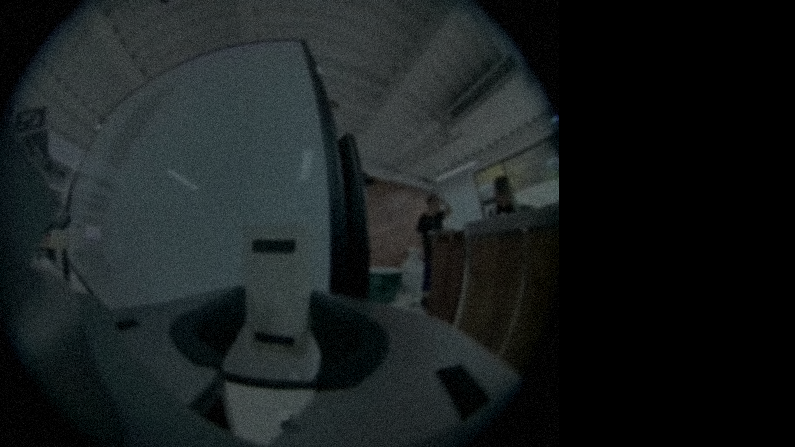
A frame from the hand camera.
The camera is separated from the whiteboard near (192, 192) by 15 centimeters.
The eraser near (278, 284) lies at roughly 9 centimeters from the camera.
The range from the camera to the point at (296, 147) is 15 centimeters.
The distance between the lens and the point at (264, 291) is 9 centimeters.
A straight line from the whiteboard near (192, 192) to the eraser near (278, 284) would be 15 centimeters long.
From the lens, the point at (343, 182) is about 14 centimeters away.
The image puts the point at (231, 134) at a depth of 16 centimeters.
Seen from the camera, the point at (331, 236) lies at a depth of 13 centimeters.
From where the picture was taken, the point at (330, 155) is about 14 centimeters away.
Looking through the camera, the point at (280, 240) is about 9 centimeters away.
